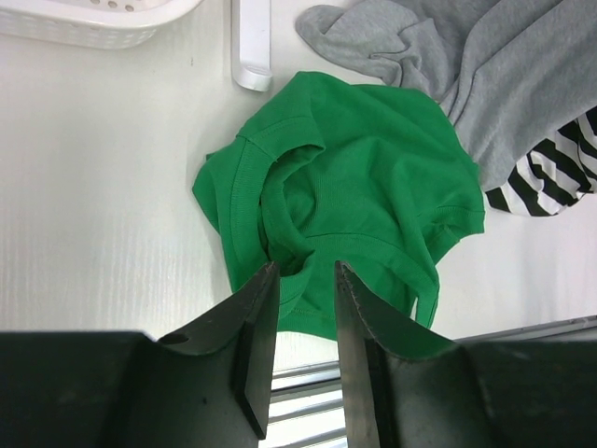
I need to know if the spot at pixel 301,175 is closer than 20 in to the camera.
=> Yes
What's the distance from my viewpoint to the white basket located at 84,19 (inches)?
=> Approximately 8 in
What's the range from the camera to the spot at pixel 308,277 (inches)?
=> Approximately 11 in
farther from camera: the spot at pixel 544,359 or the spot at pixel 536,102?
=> The spot at pixel 536,102
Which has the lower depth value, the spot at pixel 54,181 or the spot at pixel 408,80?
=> The spot at pixel 54,181
